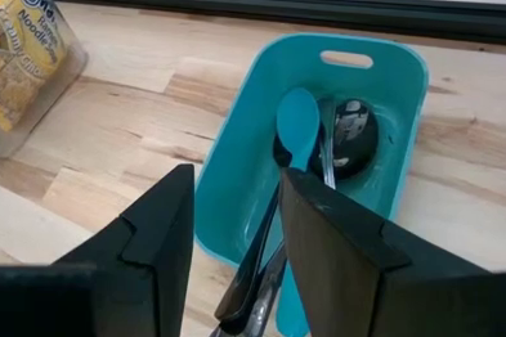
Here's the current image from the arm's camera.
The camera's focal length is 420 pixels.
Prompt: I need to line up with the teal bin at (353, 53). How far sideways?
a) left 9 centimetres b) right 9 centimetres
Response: b) right 9 centimetres

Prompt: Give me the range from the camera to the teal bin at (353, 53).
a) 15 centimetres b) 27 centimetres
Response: b) 27 centimetres

